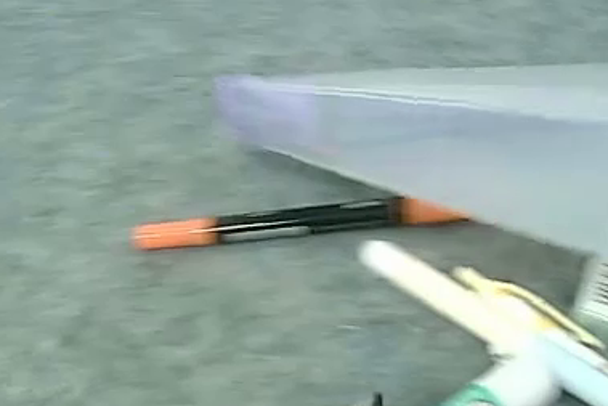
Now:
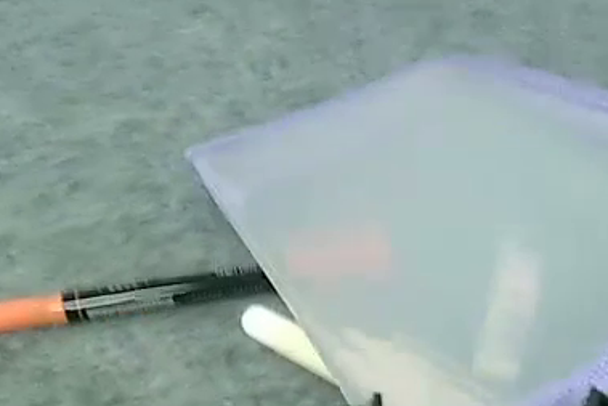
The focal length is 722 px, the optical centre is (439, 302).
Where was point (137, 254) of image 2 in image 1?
[271, 184]
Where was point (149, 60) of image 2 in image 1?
out of view
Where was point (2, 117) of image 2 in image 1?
[152, 48]
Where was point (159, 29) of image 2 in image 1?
out of view
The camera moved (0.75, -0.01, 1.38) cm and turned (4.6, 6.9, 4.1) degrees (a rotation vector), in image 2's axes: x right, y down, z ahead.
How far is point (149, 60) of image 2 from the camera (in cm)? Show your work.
Match in image 1: out of view, so can't triangulate
Depth ≈ 34.6 cm
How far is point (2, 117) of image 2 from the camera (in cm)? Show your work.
Match in image 1: (152, 48)
Lens distortion: small
Without the rotation = (152, 48) rotated by (-4.6, -6.9, -4.1) degrees = (38, 124)
Parallax in x = 38 - 2 = 36 px
Pixels from centre = 38 - 439 = -401 px
Depth = (focal length × move right - pixels from centre × move ahead) / parallax = (722 × 0.75 - (-401) × 1.38) / 36 = (541.5 - (-553.38)) / 36 = 1094.88 / 36 = 30.4 cm
